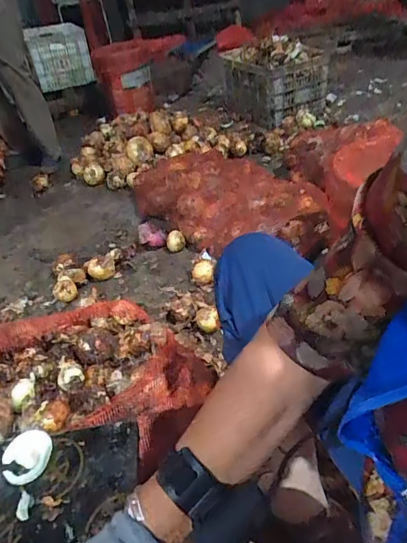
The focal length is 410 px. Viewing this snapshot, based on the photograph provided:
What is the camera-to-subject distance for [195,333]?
1.02 meters

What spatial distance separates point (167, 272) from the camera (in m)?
1.22

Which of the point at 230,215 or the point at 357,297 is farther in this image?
the point at 230,215

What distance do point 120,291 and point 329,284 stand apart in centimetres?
92.1

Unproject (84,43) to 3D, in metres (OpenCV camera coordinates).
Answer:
(-0.679, -1.297, 2.358)

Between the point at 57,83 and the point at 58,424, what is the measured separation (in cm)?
215.4

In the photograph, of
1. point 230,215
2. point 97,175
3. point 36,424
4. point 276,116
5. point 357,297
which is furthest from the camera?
point 276,116

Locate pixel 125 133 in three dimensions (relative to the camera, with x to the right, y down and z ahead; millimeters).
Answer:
(-312, -551, 1658)

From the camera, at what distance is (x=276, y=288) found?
0.62 metres

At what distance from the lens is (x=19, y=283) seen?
4.179ft

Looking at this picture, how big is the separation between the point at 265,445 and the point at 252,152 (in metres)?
1.45

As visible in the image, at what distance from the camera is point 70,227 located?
141.0cm

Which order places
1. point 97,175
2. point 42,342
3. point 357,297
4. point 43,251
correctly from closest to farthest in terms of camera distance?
1. point 357,297
2. point 42,342
3. point 43,251
4. point 97,175

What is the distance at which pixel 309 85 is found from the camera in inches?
71.55

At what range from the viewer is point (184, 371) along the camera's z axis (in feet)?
2.65

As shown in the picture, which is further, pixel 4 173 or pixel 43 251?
pixel 4 173

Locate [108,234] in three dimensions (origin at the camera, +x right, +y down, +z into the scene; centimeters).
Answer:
(-33.4, -12.8, 145.6)

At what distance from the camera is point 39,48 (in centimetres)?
218.1

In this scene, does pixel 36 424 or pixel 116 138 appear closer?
pixel 36 424

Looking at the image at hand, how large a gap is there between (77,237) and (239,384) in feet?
3.75

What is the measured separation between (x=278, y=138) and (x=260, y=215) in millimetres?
684

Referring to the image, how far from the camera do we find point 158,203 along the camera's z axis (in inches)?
52.31

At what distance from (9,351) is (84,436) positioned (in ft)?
1.39
